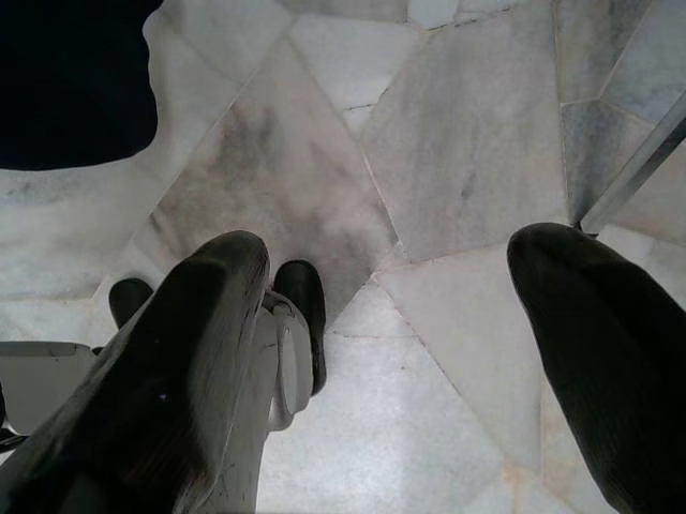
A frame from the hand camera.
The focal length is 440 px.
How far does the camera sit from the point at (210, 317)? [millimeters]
roughly 65 millimeters
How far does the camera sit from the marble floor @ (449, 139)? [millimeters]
roughly 618 millimeters
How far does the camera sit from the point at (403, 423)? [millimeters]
roughly 632 millimeters
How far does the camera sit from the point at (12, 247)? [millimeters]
roughly 641 millimeters
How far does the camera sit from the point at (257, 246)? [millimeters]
roughly 100 millimeters
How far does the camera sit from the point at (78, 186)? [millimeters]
roughly 633 millimeters
